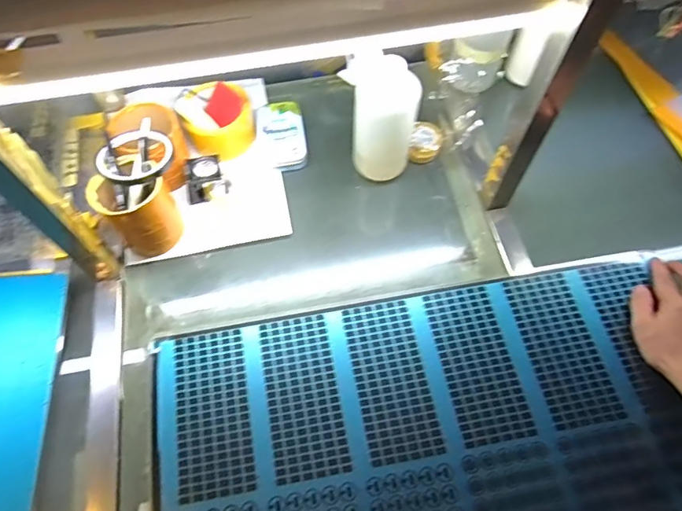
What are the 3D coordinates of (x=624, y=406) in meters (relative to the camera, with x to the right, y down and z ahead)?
(0.304, 0.162, 0.522)

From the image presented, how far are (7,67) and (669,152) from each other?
803 millimetres

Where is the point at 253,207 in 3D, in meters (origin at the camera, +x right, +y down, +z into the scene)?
(-0.119, -0.065, 0.643)

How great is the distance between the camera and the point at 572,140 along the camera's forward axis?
0.809m

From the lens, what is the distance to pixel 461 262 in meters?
0.606

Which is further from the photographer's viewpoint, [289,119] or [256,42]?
[289,119]

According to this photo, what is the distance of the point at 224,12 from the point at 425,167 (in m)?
0.376

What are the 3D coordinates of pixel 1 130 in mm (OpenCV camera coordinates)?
(-278, -102, 379)

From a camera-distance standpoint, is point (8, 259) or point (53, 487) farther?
point (8, 259)

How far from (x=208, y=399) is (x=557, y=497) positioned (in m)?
0.373

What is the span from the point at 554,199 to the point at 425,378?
51.1 cm

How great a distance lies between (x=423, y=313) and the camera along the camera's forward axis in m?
0.568

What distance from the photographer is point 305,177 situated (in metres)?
0.663

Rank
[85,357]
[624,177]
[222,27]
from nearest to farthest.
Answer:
[222,27] → [85,357] → [624,177]

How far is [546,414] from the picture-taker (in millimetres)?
518

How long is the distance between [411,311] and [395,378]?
0.273 ft

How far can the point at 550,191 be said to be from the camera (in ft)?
2.875

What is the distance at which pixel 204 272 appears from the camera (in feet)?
1.989

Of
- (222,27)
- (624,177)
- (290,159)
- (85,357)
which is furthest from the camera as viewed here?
(624,177)

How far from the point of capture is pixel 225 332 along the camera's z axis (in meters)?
0.555

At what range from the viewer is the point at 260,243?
2.050 ft

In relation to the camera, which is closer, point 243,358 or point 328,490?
point 328,490

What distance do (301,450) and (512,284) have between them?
314 millimetres
